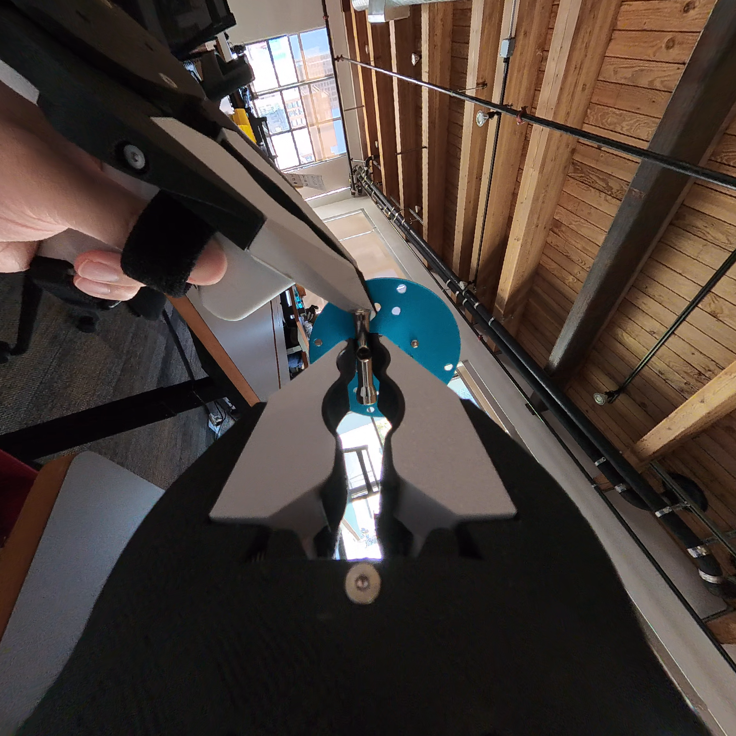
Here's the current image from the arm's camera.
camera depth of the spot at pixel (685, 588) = 2.68 m
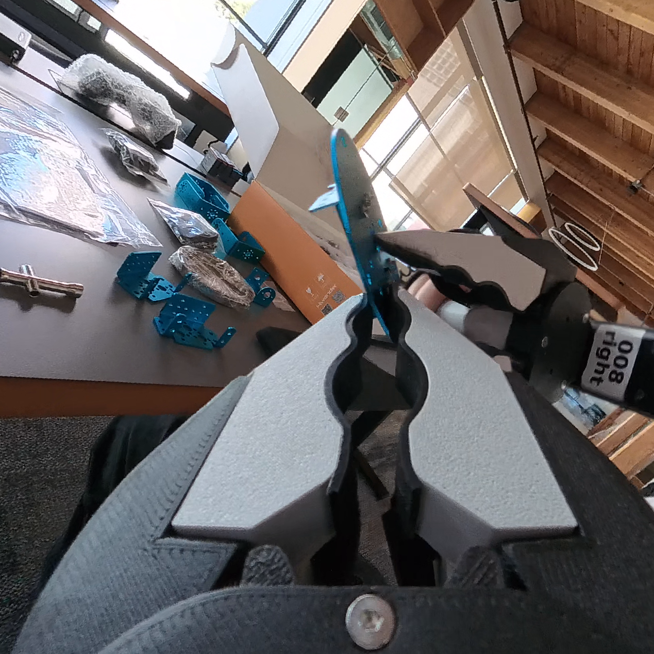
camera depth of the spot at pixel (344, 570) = 0.37 m
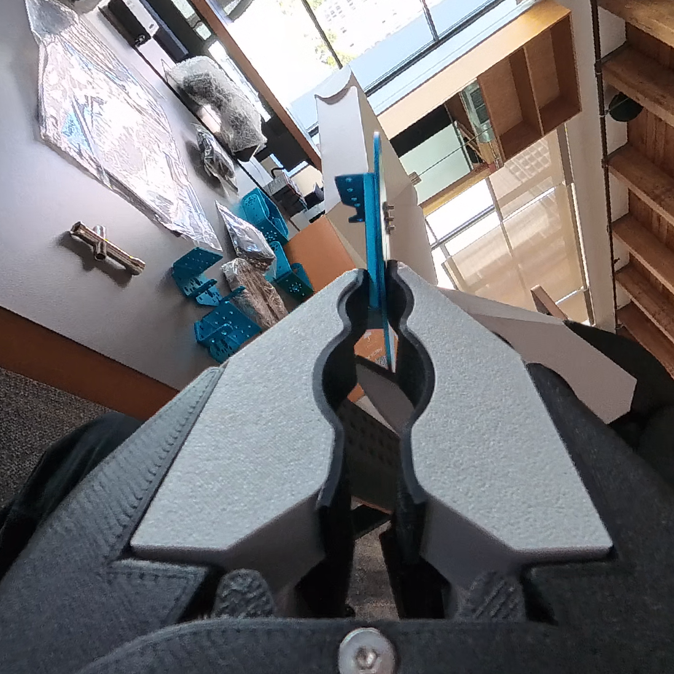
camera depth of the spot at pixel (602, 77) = 4.12 m
